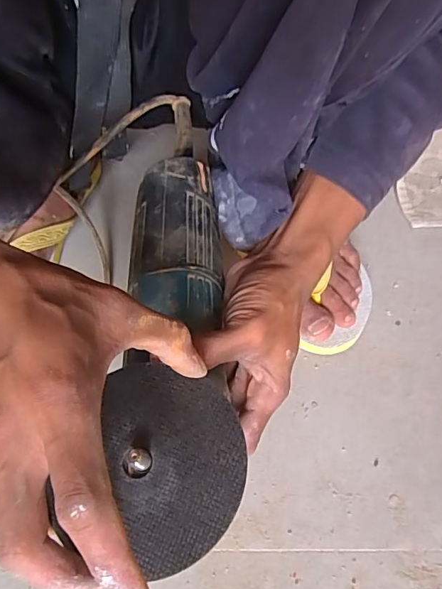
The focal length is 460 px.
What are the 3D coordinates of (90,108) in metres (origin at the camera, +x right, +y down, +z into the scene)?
(-0.099, -0.133, 0.354)

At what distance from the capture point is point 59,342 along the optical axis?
0.542 feet

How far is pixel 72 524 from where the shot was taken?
13.4cm

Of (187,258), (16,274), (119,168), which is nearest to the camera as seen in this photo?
(16,274)

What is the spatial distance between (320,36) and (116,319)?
12.6 centimetres

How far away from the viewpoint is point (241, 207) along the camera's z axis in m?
0.32

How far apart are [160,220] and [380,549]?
291 mm

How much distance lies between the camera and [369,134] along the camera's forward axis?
0.30 metres

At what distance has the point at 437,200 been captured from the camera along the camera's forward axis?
54.4cm

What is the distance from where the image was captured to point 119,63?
33.0 cm

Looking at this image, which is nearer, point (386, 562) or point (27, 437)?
point (27, 437)

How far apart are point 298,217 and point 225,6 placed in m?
0.12

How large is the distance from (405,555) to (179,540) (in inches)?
9.33

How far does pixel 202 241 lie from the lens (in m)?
0.31

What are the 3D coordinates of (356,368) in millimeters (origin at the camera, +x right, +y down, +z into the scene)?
(118, 70, 424)

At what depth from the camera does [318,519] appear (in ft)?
1.14

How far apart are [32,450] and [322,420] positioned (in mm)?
290

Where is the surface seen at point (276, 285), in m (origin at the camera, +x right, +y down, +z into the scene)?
(0.029, -0.002, 0.270)

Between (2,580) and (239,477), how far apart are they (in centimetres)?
23.3

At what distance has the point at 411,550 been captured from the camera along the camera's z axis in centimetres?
34.1

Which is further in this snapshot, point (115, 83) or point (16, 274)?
point (115, 83)

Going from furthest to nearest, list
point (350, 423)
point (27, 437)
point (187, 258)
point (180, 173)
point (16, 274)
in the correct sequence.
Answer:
point (350, 423) > point (180, 173) > point (187, 258) > point (16, 274) > point (27, 437)

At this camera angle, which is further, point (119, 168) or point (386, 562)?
point (119, 168)
